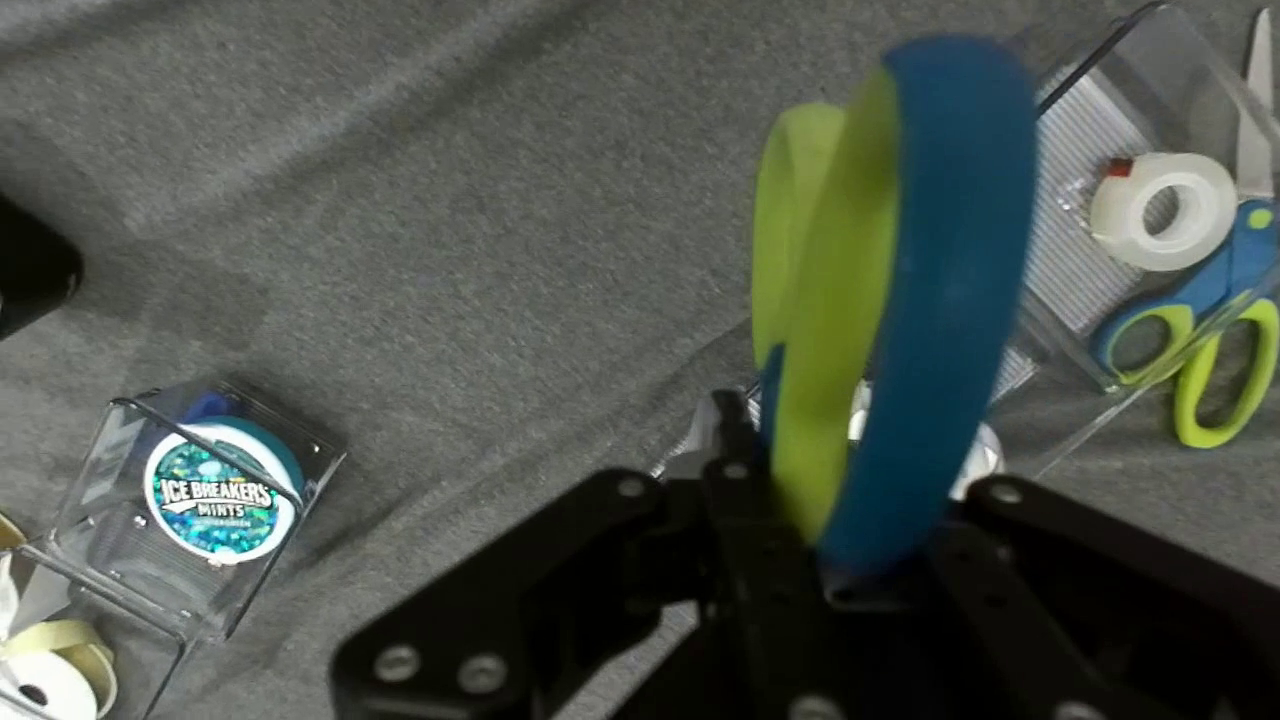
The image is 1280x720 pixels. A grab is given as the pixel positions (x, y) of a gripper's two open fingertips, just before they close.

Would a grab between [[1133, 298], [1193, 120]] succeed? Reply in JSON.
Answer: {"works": true}

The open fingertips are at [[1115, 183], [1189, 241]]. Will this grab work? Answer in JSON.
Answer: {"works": false, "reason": "too_narrow"}

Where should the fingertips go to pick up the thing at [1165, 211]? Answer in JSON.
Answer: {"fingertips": [[1129, 288], [1184, 130]]}

